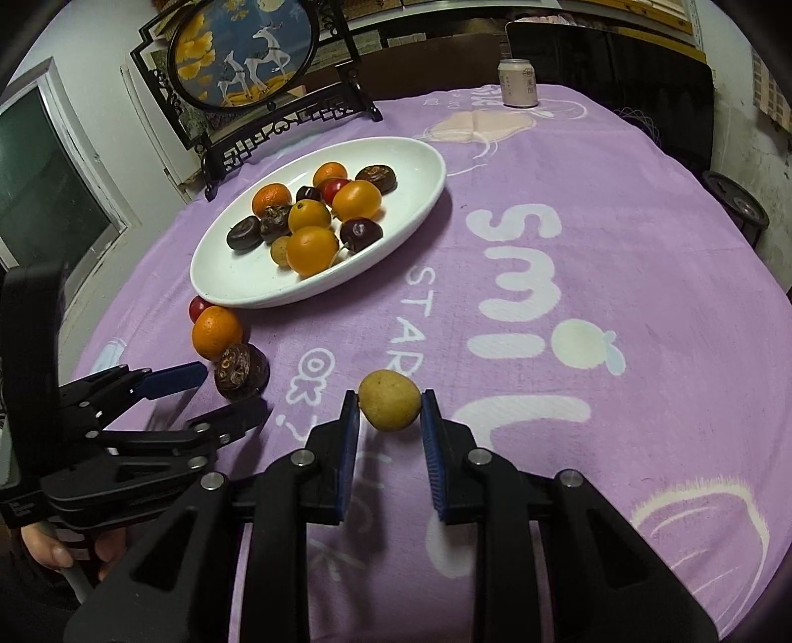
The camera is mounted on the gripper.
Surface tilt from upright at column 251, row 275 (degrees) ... 86
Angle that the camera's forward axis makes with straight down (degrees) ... 41
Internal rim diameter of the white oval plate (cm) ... 24.7
